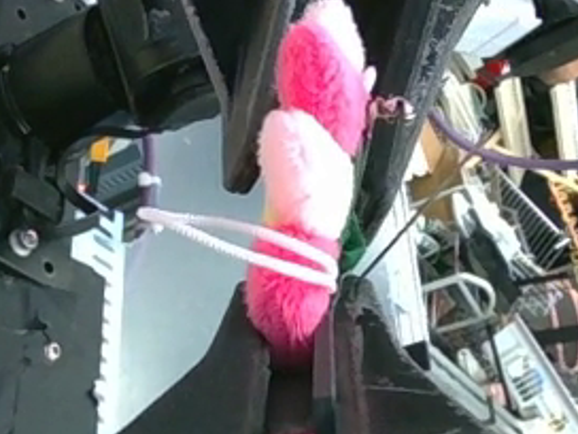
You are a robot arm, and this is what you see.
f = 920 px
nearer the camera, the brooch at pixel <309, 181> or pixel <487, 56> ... the brooch at pixel <309, 181>
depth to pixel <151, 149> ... 0.573 m
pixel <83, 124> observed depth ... 0.455 m
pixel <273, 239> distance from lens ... 0.118 m
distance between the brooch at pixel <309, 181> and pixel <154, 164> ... 0.460 m
